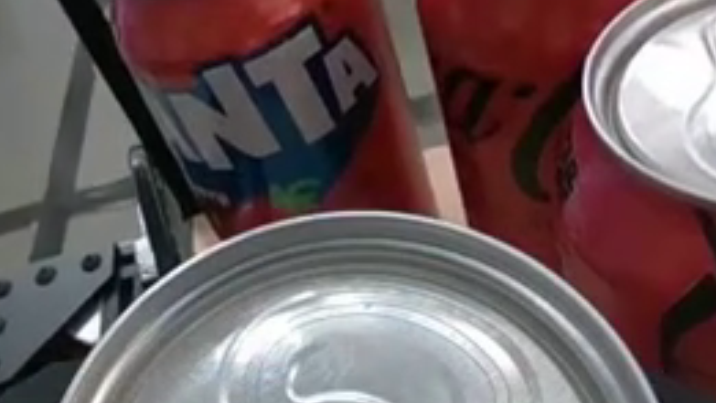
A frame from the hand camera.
Let me know the depth of the spot at pixel 319,45. Give it in centimeters. Use a full sentence.
=> The spot at pixel 319,45 lies at roughly 20 centimeters from the camera.
Is the spot at pixel 272,374 nearer to the point the photo was taken from than the spot at pixel 621,80?
=> yes
How far is the spot at pixel 231,316 from me, looking through this camera? Give it in centimeters. Use a full sentence.
=> Along the camera's viewing axis, the spot at pixel 231,316 is 9 centimeters out.
